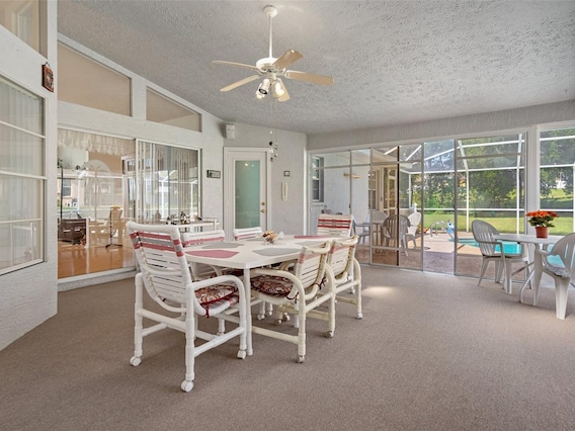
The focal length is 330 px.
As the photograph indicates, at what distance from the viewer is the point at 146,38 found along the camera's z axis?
12.9 ft

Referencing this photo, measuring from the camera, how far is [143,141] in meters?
5.22

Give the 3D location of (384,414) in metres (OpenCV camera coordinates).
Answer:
(0.52, 1.06, 1.78)

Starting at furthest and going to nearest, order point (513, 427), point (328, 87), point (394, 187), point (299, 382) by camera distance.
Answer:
point (394, 187)
point (328, 87)
point (299, 382)
point (513, 427)

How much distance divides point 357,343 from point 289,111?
4123mm

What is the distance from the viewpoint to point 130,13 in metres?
3.46

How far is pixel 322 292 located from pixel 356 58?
265cm

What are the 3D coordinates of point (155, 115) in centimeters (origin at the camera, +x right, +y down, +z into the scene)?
(-218, -165, 547)

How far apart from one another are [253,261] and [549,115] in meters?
4.93

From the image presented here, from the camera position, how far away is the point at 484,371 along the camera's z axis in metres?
2.23

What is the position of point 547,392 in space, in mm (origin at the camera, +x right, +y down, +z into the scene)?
(1555, 1057, 1991)

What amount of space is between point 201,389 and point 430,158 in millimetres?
5166

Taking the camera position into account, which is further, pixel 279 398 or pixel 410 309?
pixel 410 309

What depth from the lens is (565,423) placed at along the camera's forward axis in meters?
1.71

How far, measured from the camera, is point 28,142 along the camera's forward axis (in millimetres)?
3006

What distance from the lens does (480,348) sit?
260cm

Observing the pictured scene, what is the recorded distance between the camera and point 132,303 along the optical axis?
12.4ft

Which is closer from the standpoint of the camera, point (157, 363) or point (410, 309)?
point (157, 363)

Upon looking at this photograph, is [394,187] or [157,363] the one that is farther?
[394,187]

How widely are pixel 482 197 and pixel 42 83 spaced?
5.94 metres

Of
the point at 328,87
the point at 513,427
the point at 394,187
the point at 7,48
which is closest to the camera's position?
the point at 513,427

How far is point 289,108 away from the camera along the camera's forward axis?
5519 mm

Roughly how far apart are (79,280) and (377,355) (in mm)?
4037
